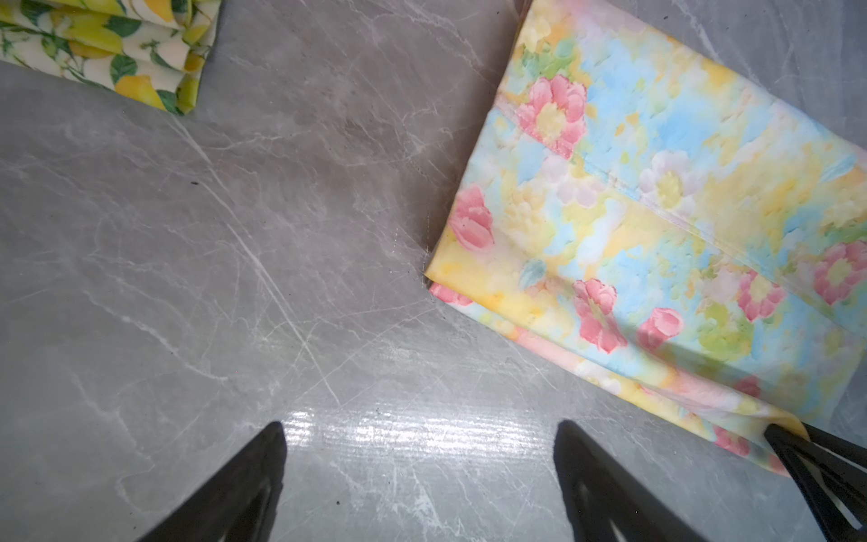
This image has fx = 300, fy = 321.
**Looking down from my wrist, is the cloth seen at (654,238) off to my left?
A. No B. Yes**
A. No

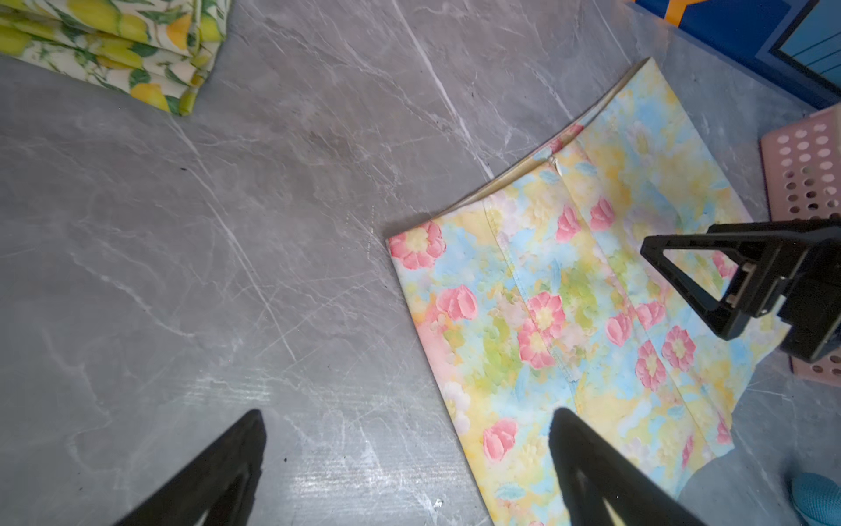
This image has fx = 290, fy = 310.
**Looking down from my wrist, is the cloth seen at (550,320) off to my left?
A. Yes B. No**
B. No

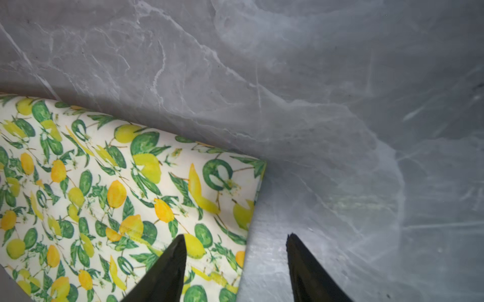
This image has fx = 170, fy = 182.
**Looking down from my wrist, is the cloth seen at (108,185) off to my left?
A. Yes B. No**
A. Yes

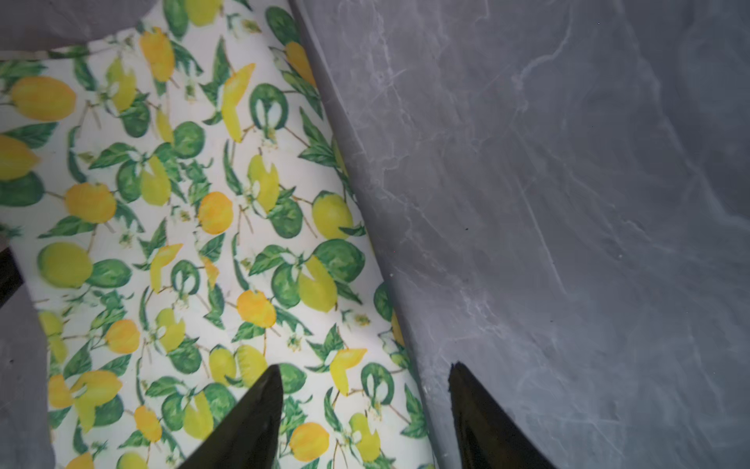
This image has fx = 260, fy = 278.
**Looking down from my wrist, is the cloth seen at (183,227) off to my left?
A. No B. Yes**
B. Yes

